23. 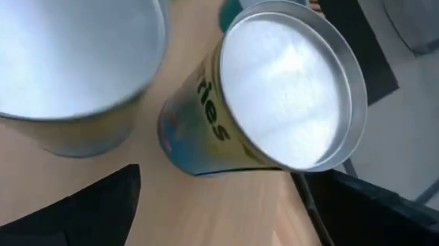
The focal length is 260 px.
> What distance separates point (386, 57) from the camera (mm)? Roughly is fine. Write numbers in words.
One thousand nine hundred thirty-three millimetres.
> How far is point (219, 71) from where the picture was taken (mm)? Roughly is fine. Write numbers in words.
Eighty-seven millimetres.
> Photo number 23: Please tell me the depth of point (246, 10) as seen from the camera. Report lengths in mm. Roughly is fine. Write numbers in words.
Ninety-eight millimetres.
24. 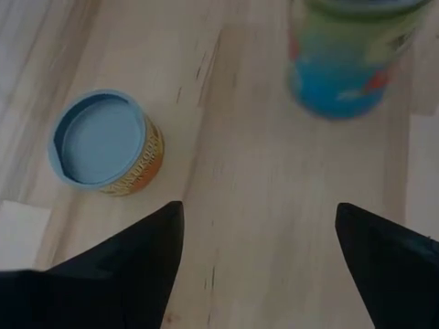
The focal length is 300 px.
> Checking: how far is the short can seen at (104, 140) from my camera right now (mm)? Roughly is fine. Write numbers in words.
One hundred ninety-one millimetres.
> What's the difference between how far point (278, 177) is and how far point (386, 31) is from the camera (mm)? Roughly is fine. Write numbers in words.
Seventy-eight millimetres.
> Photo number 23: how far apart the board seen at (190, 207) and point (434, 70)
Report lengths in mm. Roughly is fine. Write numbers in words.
Two thousand six hundred ninety-one millimetres.
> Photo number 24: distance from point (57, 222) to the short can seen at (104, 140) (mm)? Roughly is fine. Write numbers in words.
Seventy-two millimetres.
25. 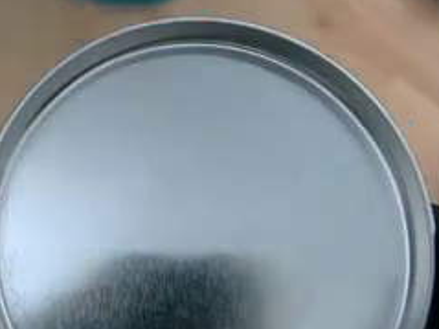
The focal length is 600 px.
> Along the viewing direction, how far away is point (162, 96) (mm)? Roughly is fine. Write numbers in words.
Ninety-eight millimetres.
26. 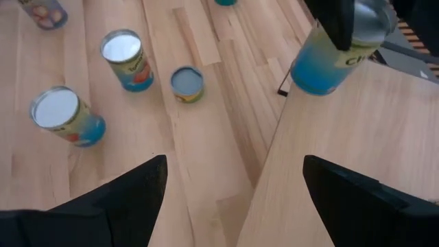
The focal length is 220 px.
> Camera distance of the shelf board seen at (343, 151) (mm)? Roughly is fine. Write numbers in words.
Two hundred sixty-two millimetres.
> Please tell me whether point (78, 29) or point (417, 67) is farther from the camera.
Point (417, 67).
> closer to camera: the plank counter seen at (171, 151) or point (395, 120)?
Point (395, 120).
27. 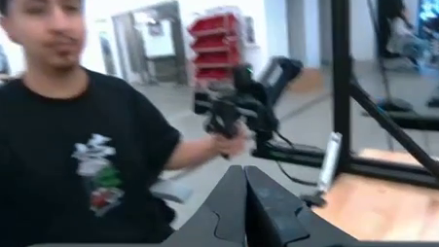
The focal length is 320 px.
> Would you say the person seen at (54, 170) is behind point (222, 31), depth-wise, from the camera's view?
No.
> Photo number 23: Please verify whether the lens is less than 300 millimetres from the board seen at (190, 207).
Yes.
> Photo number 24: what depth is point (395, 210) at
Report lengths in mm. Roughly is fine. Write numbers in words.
One hundred seventy-two millimetres.
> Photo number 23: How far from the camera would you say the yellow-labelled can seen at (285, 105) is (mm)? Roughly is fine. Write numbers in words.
Ninety-five millimetres.
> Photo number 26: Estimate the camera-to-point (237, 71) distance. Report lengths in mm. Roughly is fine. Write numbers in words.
Four hundred seventy-two millimetres.
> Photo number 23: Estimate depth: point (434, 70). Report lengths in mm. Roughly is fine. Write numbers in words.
Two thousand one hundred sixty millimetres.
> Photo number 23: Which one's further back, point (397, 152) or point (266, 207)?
Point (397, 152).
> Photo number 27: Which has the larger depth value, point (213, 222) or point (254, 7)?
Point (254, 7).
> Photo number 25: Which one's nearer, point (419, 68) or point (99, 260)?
Point (99, 260).
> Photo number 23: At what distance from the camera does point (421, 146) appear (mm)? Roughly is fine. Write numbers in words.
One thousand eight hundred seventy-nine millimetres.
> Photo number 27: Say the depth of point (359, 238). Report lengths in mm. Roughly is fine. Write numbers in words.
Five hundred seventy millimetres.
